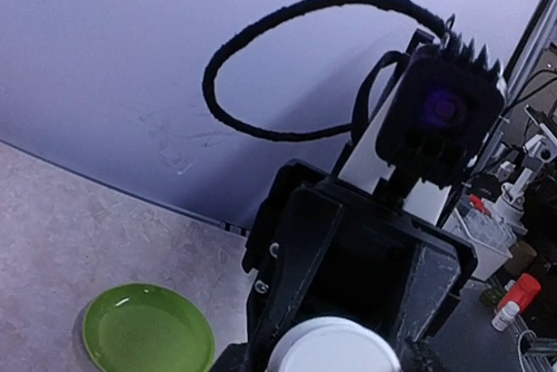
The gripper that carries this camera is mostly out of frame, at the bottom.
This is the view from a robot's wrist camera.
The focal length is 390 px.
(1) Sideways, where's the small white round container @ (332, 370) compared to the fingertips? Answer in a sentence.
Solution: I'd say 0.001 m to the right.
